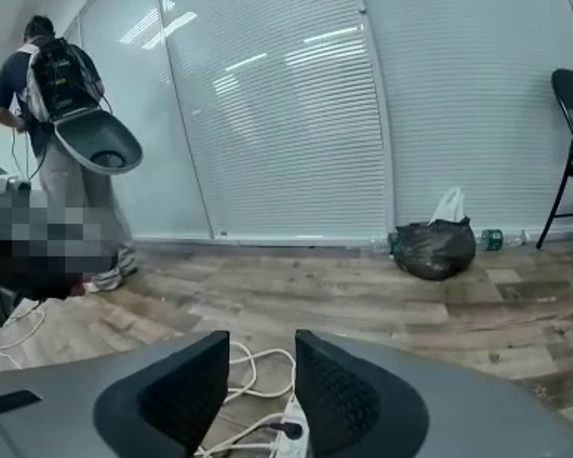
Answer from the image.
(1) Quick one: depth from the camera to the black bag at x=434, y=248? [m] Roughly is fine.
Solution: around 0.78 meters
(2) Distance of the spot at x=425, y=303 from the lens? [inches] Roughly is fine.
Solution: around 27 inches
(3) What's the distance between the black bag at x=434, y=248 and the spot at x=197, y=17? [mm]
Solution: around 1674 millimeters
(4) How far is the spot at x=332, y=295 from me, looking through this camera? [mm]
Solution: around 831 millimeters
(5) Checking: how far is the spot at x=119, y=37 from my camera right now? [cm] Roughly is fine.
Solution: around 111 centimeters
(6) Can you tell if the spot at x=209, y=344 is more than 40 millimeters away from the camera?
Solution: yes
